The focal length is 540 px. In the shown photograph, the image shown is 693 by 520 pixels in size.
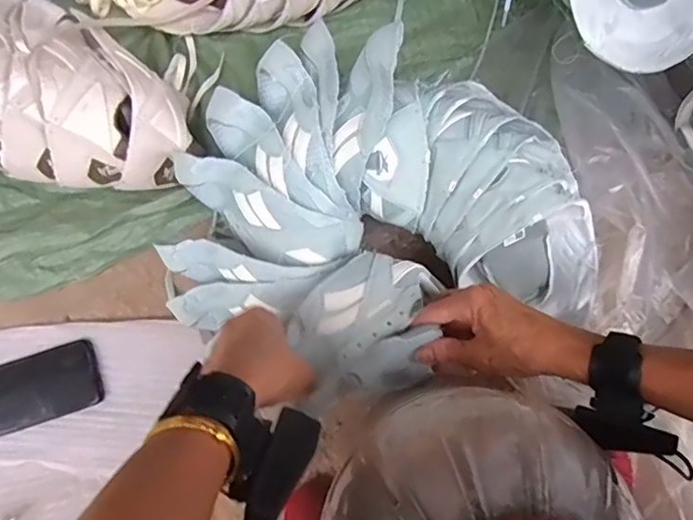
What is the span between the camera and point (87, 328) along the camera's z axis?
0.65 m

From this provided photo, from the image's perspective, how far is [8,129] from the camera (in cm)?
55.3

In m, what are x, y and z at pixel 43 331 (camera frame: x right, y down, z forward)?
(-0.340, 0.079, 0.656)

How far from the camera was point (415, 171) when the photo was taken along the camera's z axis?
0.51m

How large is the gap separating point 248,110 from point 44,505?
1.568ft

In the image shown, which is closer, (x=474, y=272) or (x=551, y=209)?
(x=551, y=209)

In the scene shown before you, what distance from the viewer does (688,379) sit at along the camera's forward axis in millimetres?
336

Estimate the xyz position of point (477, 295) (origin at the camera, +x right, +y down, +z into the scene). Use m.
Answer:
(0.109, 0.029, 0.437)

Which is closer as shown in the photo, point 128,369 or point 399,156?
point 399,156

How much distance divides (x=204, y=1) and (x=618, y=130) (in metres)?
0.52

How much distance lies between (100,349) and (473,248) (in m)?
0.44

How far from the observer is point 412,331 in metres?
0.46

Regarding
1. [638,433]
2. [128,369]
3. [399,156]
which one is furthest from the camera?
[128,369]

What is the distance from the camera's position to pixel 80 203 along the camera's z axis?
0.66m

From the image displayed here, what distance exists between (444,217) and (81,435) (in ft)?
1.53

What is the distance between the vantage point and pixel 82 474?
62.2 centimetres

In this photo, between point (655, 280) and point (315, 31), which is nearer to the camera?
point (315, 31)

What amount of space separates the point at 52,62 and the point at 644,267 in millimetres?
652

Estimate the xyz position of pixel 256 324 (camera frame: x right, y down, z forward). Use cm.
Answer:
(-6.7, 4.8, 42.5)

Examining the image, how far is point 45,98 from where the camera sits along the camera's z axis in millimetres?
542

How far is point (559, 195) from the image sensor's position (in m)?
0.52

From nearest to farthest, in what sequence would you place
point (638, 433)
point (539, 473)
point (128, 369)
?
point (539, 473) < point (638, 433) < point (128, 369)

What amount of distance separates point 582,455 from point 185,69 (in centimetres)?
57.7
